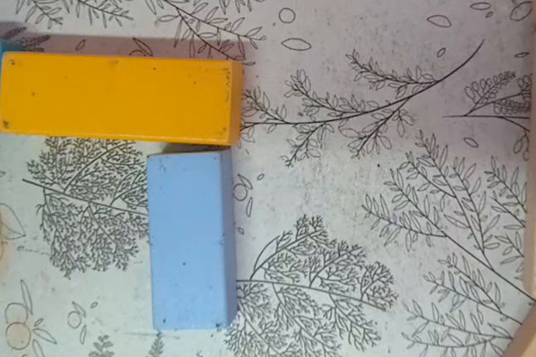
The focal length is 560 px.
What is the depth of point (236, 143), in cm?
22.0
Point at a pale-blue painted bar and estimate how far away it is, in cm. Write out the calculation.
Pixel: (192, 237)
Endpoints: (150, 242), (235, 239)
Apparent span = sqrt((235 - 150)^2 + (242 - 239)^2) = 85 px
Physical span ≈ 3.2 cm
Depth = focal length * physical span / apparent span = 560 * 3.2 / 85 = 21.1 cm
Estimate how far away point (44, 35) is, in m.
0.230
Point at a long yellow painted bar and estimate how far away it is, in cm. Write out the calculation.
Pixel: (119, 98)
Endpoints: (0, 89), (241, 104)
Apparent span = sqrt((241 - 0)^2 + (104 - 89)^2) = 241 px
Physical span ≈ 9.4 cm
Depth = focal length * physical span / apparent span = 560 * 9.4 / 241 = 21.8 cm
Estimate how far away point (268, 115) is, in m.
0.221
